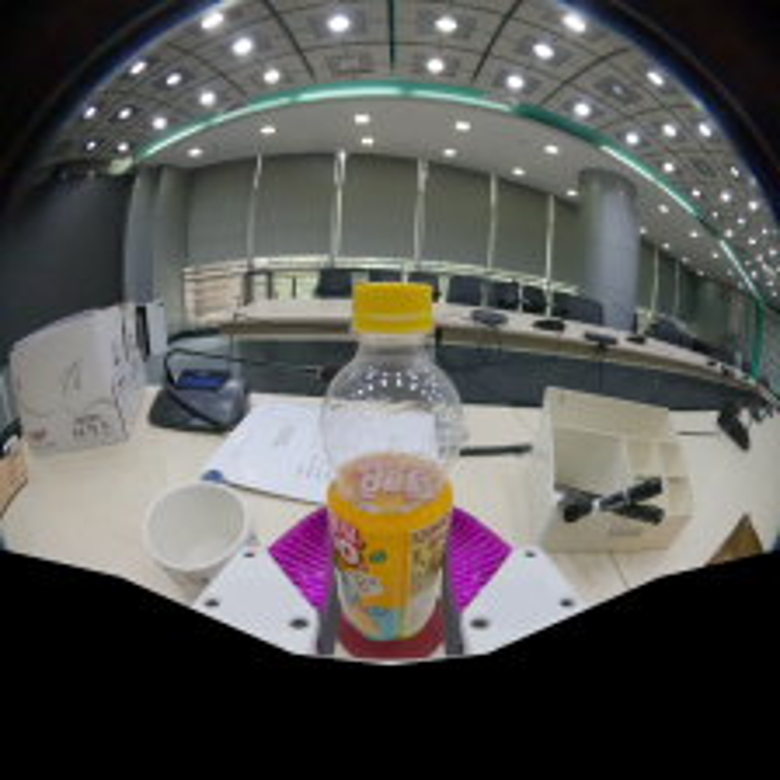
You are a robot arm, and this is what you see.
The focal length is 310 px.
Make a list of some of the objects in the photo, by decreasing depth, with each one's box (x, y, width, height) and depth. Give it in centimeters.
1. black office chair: [554, 292, 17, 25], 520.4 cm
2. black office chair: [522, 286, 25, 27], 515.8 cm
3. black office chair: [488, 282, 31, 28], 474.7 cm
4. black office chair: [446, 275, 35, 31], 452.5 cm
5. black office chair: [313, 268, 39, 31], 434.6 cm
6. white box: [136, 299, 31, 56], 297.6 cm
7. black office chair: [564, 296, 38, 28], 274.9 cm
8. white paper document: [205, 400, 126, 105], 38.4 cm
9. beige desk organizer: [529, 387, 164, 167], 30.0 cm
10. white cup: [143, 481, 111, 118], 21.2 cm
11. black conference microphone: [561, 477, 101, 45], 20.5 cm

